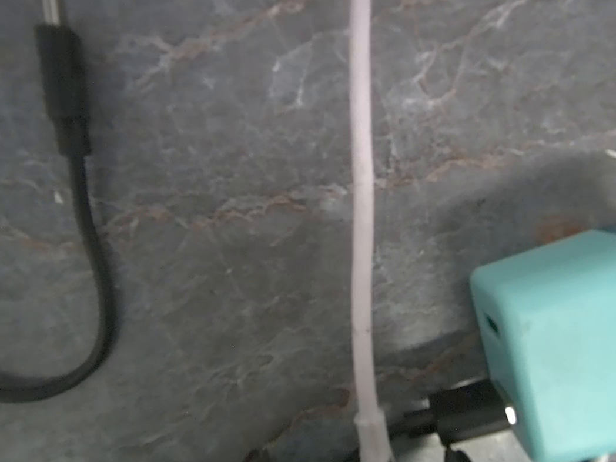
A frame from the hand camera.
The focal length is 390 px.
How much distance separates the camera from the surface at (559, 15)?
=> It's 0.093 m away.
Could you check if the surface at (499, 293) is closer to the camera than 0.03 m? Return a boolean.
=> false
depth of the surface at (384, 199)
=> Roughly 0.096 m.
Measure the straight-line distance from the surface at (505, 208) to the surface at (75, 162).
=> Just about 0.100 m.
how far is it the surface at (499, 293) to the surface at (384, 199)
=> I get 0.034 m.
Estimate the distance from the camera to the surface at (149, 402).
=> It's roughly 0.099 m from the lens.
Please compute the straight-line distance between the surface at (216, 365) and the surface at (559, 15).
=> Straight line: 0.117 m.
